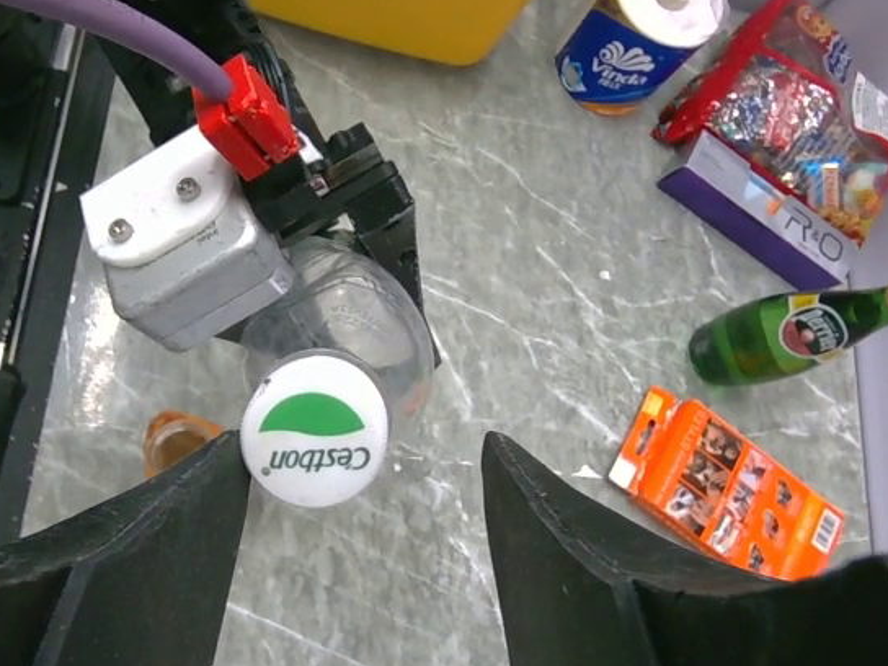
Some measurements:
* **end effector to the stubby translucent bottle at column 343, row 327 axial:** 1.7in
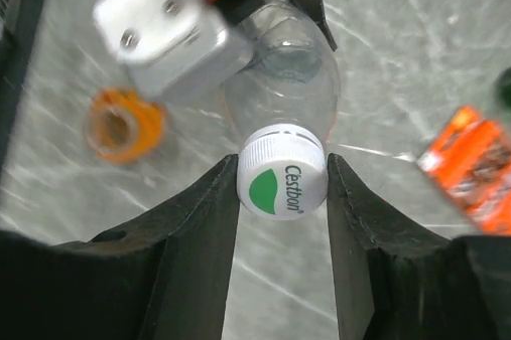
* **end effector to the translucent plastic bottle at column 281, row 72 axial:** 1.6in
